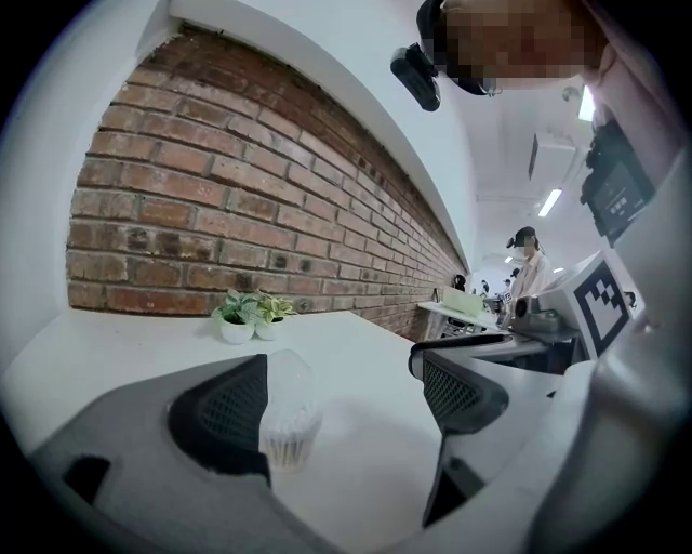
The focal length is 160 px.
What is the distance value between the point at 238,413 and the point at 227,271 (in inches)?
13.73

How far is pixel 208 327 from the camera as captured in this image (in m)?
0.263

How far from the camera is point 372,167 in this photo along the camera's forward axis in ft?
1.881

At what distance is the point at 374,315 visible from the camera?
30.98 inches

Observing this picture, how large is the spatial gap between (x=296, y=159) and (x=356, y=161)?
240 mm

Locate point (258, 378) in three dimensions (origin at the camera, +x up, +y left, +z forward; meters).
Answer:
(-0.053, 0.044, 0.071)

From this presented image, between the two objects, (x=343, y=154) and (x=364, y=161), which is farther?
(x=364, y=161)

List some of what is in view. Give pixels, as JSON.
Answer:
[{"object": "person", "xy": [527, 265]}, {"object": "container", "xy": [289, 425]}]

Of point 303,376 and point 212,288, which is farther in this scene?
point 212,288

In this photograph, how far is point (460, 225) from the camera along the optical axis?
1.332 metres

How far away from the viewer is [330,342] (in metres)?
0.355

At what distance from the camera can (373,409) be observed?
0.186 m

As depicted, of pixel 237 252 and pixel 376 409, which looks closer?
pixel 376 409

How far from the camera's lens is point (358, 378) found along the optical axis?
25.2cm

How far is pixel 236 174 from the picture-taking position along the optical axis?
0.930 ft

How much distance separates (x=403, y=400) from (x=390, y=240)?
0.677 metres

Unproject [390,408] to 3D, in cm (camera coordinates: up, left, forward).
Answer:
(-18.8, -6.5, 19.1)

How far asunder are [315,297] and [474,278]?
167.42 inches
